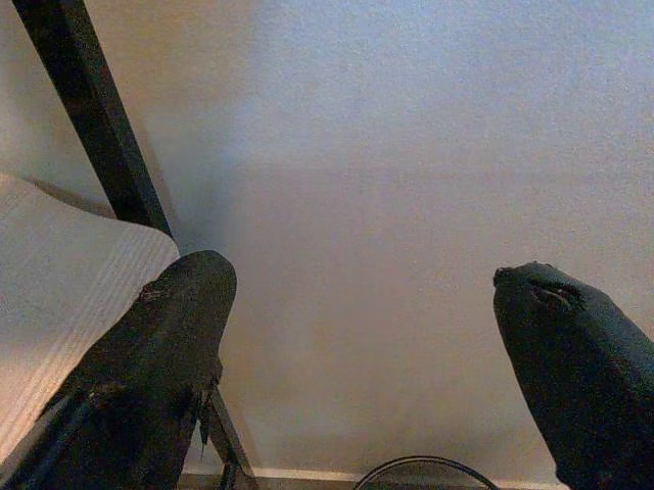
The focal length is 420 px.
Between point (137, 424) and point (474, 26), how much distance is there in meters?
0.23

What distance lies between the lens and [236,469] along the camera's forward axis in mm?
657

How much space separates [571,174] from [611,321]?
0.802ft

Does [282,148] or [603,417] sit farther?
[282,148]

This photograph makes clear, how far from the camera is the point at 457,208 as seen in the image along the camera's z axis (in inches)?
11.94

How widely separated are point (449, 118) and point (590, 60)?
7.8 centimetres

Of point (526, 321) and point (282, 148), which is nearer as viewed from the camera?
point (526, 321)

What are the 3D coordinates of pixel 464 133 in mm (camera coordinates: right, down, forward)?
(83, -69, 259)

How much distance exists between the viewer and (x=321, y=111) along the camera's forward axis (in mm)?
255

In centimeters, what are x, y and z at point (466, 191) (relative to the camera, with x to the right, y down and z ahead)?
(9.5, -3.7, 29.2)

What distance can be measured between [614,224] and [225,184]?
0.28 meters

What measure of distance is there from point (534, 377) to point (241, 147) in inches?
9.33

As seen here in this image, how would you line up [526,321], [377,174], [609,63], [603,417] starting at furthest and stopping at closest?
[377,174] > [609,63] > [526,321] > [603,417]

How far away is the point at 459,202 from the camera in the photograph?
299 mm

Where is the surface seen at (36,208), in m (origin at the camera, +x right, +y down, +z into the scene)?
(-0.177, -0.022, 0.250)

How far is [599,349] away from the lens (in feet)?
0.21

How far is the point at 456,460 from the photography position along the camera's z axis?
0.61 meters

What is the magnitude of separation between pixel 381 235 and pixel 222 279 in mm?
244

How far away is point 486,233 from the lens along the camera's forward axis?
1.043 feet

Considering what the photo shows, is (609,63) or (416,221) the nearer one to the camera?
(609,63)

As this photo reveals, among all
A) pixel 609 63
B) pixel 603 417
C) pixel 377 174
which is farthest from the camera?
pixel 377 174

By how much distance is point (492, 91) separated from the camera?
23.9 centimetres

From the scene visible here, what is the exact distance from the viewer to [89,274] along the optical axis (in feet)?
0.68
